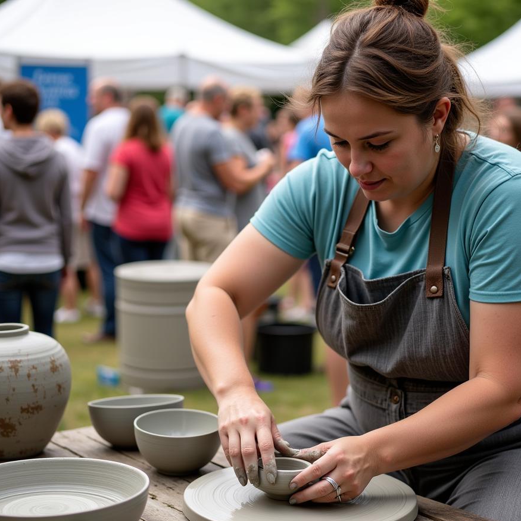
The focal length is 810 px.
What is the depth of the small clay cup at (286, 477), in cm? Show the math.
Edges: (259, 468), (306, 468)
Real size ≈ 8.6 cm
Size in pixels = 306 - 259 = 47 px
Depth = focal length · real size / size in pixels = 810 · 8.6 / 47 = 148.2 cm
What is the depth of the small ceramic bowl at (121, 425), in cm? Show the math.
Edges: (88, 411), (183, 406)
Real size ≈ 21.9 cm
Size in pixels = √((183 - 88)² + (411 - 406)²) = 95 px
Depth = focal length · real size / size in pixels = 810 · 21.9 / 95 = 186.7 cm
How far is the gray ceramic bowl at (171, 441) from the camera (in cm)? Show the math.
Edges: (136, 441), (220, 442)
Real size ≈ 17.5 cm
Size in pixels = √((220 - 136)² + (442 - 441)²) = 84 px
Depth = focal length · real size / size in pixels = 810 · 17.5 / 84 = 168.8 cm
